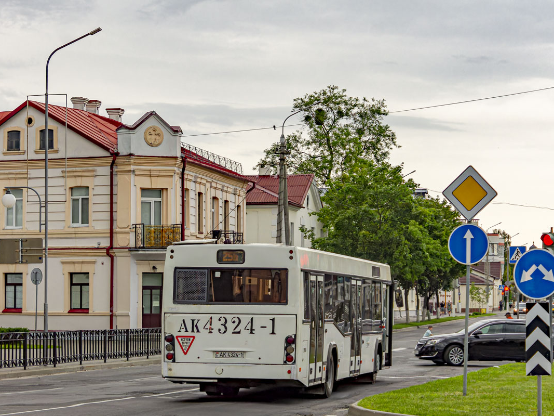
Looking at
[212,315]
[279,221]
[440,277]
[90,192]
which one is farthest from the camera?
[440,277]

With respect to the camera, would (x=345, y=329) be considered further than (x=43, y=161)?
No

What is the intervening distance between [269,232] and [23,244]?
98.8 ft

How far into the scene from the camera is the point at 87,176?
4185 cm

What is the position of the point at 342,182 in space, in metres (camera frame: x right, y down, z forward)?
(4.44, -1.71, 59.88)

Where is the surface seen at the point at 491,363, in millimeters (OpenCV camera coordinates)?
(6765, 4889, 27780)

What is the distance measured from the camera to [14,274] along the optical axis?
4331cm

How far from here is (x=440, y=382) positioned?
1775 cm

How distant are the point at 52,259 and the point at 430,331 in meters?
21.3

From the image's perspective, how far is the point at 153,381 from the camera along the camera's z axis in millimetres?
21060

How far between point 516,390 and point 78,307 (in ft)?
97.2

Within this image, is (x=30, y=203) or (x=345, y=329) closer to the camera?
(x=345, y=329)

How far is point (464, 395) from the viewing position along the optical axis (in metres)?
14.4

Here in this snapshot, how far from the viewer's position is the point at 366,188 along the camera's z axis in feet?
179

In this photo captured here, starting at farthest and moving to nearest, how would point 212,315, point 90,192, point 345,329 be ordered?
point 90,192 > point 345,329 > point 212,315

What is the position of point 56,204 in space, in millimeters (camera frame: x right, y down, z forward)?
(-10573, -187, 42501)

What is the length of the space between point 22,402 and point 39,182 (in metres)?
28.5

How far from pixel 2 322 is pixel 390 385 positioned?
27537 millimetres

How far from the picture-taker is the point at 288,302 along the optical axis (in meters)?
15.1

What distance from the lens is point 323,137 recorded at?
71.5m

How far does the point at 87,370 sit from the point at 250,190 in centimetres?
2767

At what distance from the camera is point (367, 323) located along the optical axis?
791 inches

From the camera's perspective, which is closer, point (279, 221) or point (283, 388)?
point (283, 388)
